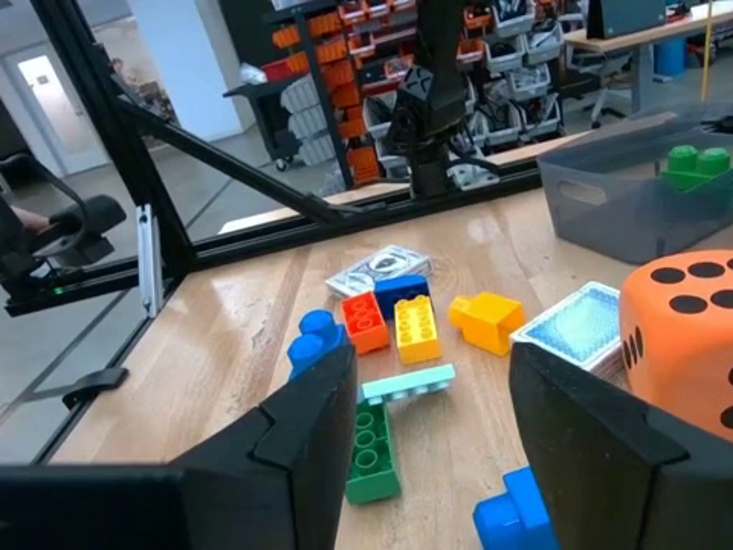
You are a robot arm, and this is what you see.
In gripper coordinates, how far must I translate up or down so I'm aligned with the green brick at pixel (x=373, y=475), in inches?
5.6 down
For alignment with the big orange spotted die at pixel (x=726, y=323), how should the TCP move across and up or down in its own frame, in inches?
5.8 right, 1.7 down
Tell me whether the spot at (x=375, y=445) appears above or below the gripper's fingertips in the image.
below
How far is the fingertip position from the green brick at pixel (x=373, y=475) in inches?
7.4
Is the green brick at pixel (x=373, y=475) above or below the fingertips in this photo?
below
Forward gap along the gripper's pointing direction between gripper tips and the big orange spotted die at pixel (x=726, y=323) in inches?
4.4
